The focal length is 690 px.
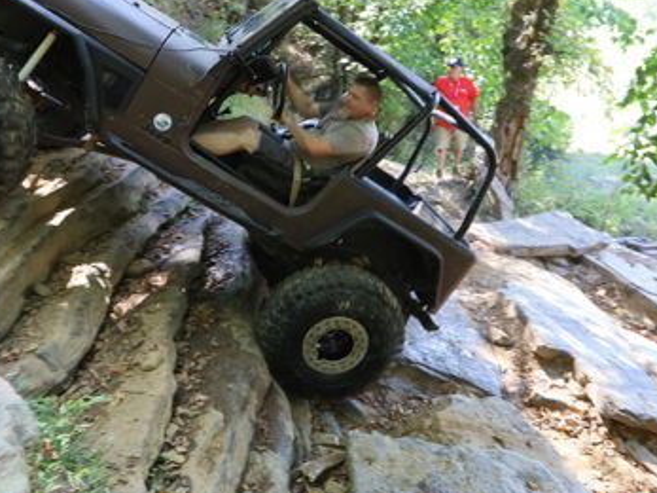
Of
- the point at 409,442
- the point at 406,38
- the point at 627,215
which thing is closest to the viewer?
the point at 409,442

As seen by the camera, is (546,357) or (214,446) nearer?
(214,446)

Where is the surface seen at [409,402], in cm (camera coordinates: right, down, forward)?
(55, 106, 475)

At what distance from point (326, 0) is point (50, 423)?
32.5 feet

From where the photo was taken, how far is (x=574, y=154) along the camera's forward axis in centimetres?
2118

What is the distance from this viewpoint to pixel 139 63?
11.3 feet

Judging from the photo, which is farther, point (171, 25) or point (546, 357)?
point (546, 357)

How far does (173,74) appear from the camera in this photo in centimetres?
347

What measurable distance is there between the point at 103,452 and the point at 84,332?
79 centimetres

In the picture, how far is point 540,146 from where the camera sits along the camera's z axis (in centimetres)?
1644

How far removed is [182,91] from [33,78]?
3.14 ft

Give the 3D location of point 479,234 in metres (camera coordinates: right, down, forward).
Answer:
(1.73, -0.15, 7.98)

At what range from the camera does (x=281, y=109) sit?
4216 mm

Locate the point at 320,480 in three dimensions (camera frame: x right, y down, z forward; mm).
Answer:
(-45, 1284, 3837)

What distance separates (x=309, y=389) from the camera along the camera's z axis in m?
4.20

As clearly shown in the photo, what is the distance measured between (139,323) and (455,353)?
254 centimetres

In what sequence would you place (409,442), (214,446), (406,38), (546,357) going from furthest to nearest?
(406,38), (546,357), (409,442), (214,446)

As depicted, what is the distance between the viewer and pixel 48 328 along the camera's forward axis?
3419 mm

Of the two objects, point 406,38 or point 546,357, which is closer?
point 546,357

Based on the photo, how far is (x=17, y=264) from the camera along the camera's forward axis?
11.4 feet

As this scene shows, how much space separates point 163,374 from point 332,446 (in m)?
1.16

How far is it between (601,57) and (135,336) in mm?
9957

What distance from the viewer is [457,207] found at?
914 centimetres
